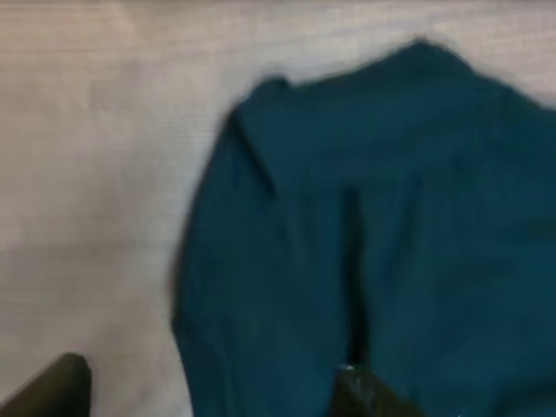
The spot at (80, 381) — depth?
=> 8.6 cm
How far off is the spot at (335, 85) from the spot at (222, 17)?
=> 9.0 cm
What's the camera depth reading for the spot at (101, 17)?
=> 34.6 cm
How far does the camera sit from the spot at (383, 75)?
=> 36.1 cm
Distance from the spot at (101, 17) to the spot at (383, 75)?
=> 19.5 cm
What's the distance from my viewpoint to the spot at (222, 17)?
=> 35.7 cm
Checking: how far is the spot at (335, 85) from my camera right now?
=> 35.7 cm
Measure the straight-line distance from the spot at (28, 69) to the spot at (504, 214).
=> 32.0 cm
